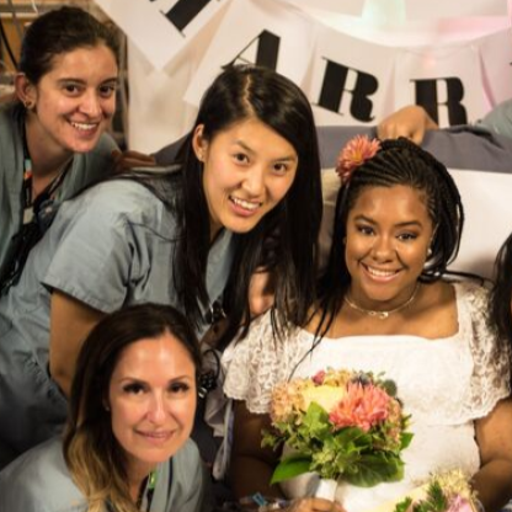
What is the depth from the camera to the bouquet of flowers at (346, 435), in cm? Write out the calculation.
Opposite edges: (262, 433), (413, 433)
Physical size parallel to the image plane ≈ 31.0 cm
Apparent size = 413 - 262 = 151 px
Focal length ≈ 1210 px
Distance = focal length × physical size / apparent size = 1210 × 31.0 / 151 = 248.4 cm
